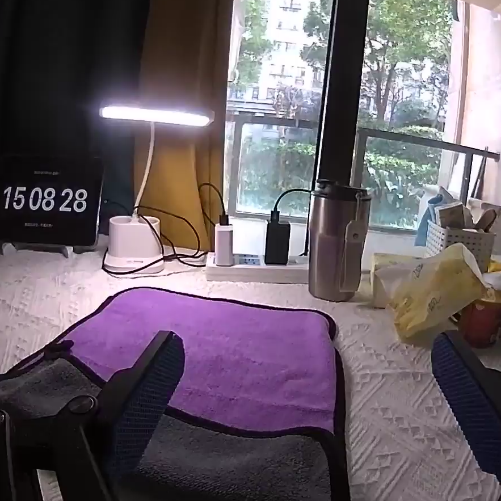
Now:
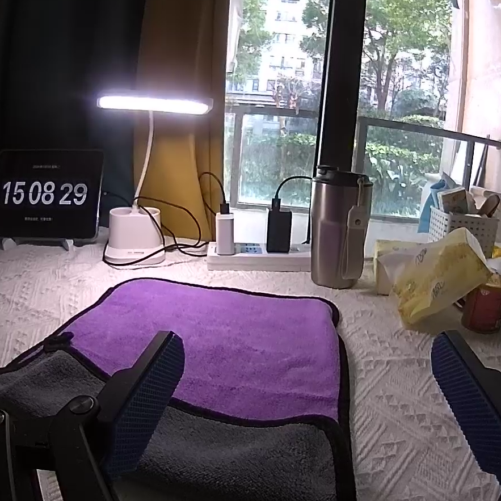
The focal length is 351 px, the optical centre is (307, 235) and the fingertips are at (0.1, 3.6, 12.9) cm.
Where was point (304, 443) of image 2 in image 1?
[301, 453]
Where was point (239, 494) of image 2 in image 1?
out of view
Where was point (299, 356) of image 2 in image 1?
[296, 368]
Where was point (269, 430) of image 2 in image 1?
[266, 441]
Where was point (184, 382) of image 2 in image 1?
[183, 390]
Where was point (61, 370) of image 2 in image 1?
[62, 377]
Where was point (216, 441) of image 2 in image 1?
[215, 450]
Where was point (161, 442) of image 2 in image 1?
[161, 450]
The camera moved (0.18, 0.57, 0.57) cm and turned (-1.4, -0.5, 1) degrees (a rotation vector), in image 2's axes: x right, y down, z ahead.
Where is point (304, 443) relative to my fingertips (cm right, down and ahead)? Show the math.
Same point in image 1: (301, 453)
Lens distortion: too large to triangulate
Depth by eye ≈ 18.9 cm
Right of the camera ≈ -0.1 cm
Down from the camera ≈ 12.8 cm
Offset = (right, down, depth) - fingertips = (-0.1, 12.8, 18.9) - (0.1, 3.6, 12.9) = (-0.2, 9.2, 6.0) cm
Between the fingers? no
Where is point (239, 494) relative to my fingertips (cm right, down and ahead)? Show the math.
Same point in image 1: out of view, so can't triangulate
Depth by eye ≈ 14.9 cm
Right of the camera ≈ -3.6 cm
Down from the camera ≈ 14.0 cm
Offset = (right, down, depth) - fingertips = (-3.6, 14.0, 14.9) - (0.1, 3.6, 12.9) = (-3.7, 10.4, 2.0) cm
Between the fingers? no
